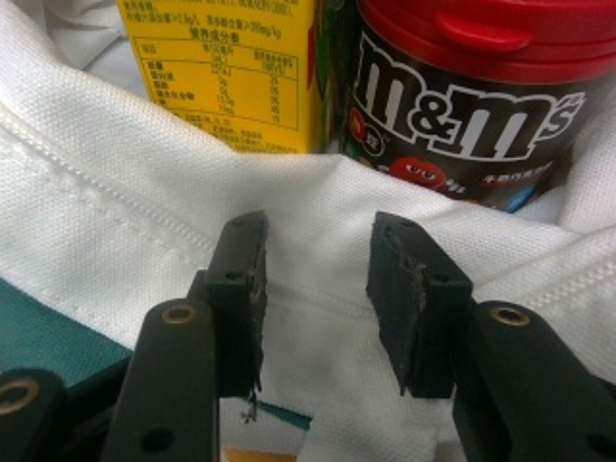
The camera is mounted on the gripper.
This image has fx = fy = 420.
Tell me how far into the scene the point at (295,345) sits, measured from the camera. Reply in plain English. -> Approximately 10.2 centimetres.
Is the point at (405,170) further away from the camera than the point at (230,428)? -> yes
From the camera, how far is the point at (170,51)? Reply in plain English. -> Somewhere near 9.6 centimetres.
